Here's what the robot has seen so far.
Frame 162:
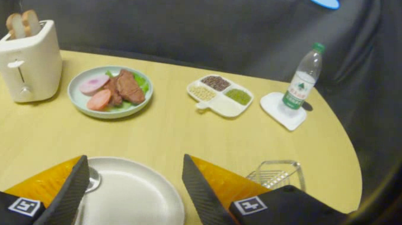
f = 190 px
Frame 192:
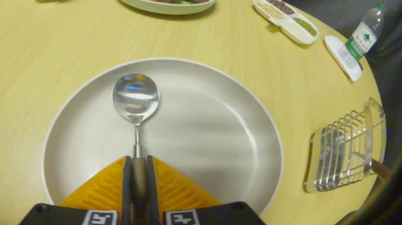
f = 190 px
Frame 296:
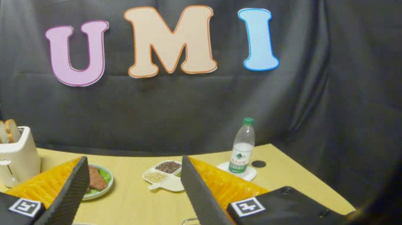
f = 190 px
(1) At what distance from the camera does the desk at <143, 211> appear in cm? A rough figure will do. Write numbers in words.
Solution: forty-two centimetres
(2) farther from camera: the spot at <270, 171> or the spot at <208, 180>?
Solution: the spot at <270, 171>
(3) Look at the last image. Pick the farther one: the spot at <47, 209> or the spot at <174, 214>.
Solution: the spot at <174, 214>
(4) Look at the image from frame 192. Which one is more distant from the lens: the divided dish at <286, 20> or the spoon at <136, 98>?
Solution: the divided dish
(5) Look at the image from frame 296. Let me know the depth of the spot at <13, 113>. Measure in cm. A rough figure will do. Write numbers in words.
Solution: sixty centimetres
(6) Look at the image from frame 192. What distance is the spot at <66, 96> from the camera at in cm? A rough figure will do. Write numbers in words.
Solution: seventeen centimetres
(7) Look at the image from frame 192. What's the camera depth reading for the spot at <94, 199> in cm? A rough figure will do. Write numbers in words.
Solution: eight centimetres
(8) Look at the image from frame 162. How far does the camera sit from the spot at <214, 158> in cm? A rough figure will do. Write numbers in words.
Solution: thirty-six centimetres
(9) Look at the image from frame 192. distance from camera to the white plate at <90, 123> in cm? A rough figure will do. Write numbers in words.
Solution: sixteen centimetres
